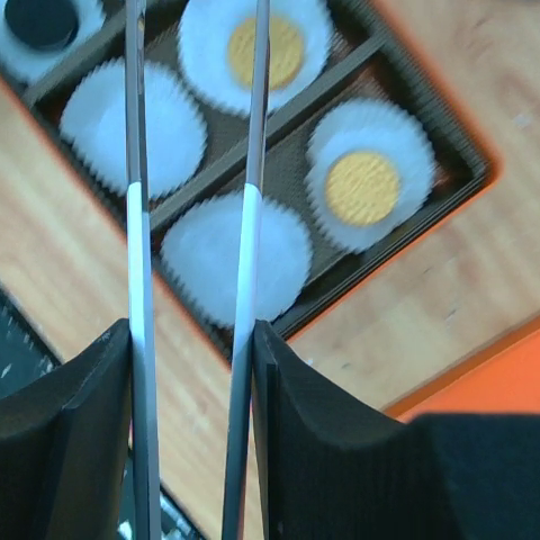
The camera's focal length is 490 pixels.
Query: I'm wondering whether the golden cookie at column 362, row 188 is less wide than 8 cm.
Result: Yes.
